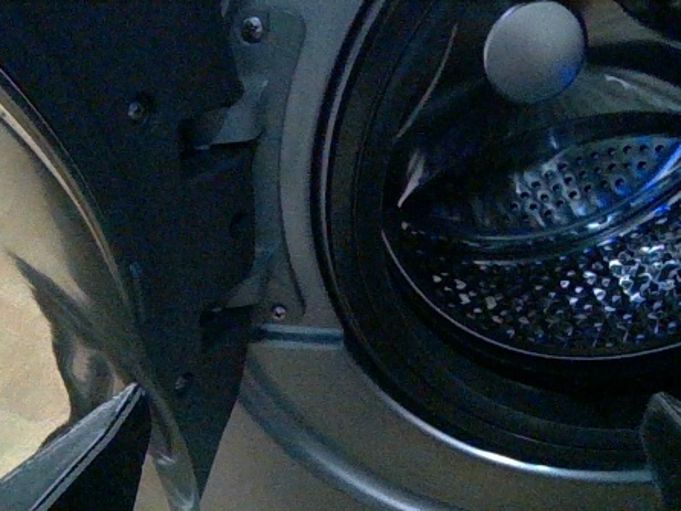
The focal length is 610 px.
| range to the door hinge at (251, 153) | 11 inches |
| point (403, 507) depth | 17 inches |
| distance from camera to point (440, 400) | 16 inches |
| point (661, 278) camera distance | 24 inches |
